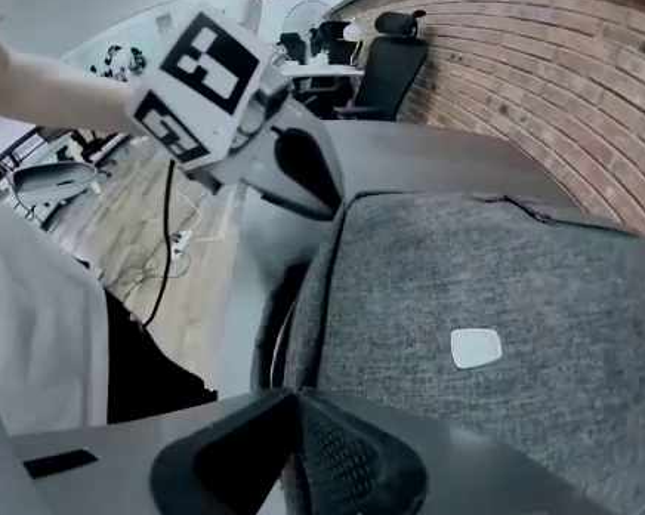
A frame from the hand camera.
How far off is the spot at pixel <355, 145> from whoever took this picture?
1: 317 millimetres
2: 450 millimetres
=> 2
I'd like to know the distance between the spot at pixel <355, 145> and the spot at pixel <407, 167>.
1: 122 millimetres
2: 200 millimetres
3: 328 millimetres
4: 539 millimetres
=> 1
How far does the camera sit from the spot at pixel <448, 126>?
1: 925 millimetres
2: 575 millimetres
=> 1
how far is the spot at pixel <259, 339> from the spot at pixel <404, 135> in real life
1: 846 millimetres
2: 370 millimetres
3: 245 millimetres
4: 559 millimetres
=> 4
